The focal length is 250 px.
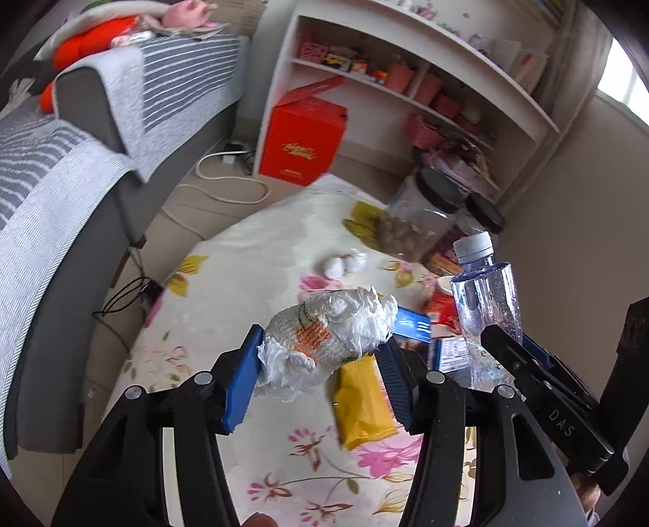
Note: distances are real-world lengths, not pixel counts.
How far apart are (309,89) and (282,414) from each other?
3.346 ft

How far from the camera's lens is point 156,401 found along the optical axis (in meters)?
0.06

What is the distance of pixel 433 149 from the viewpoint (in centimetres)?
91.0

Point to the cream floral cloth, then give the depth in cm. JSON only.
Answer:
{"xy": [260, 251], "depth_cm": 38.6}

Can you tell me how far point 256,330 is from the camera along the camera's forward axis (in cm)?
10.9

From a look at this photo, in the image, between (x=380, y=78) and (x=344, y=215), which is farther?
(x=380, y=78)

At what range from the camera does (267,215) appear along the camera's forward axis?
44.6 centimetres

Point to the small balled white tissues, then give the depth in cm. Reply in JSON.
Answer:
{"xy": [345, 262], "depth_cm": 38.6}

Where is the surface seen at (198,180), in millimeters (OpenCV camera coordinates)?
(-438, -318, 791)

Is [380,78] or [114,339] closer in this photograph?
[114,339]

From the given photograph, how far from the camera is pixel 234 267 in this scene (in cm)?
34.6

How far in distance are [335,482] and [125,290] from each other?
0.61m

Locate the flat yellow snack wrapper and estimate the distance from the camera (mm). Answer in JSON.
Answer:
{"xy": [363, 401], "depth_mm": 272}

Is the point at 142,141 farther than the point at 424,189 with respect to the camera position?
Yes

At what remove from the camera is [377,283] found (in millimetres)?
410

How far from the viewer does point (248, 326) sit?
0.30m

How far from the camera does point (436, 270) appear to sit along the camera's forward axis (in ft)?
1.50

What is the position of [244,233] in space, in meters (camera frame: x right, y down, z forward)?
(-0.127, -0.059, 0.408)

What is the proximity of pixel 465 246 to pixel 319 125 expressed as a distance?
29.91 inches

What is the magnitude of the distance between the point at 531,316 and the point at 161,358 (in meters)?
1.11
